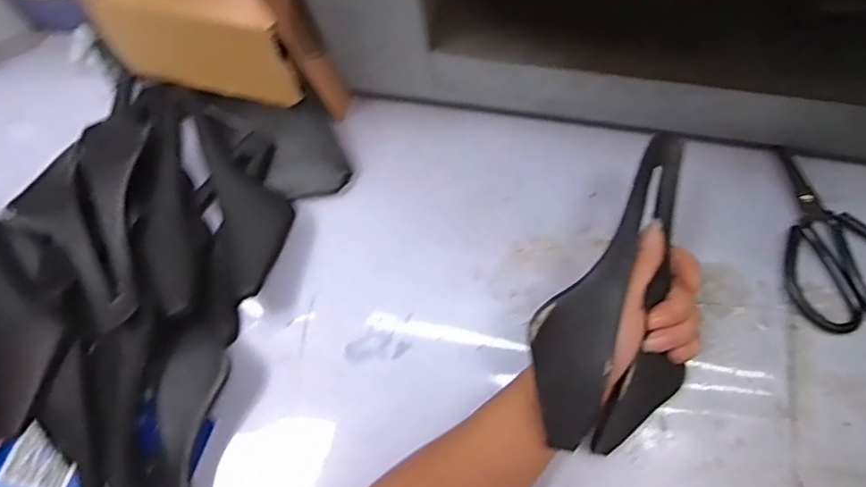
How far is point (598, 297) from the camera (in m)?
0.386
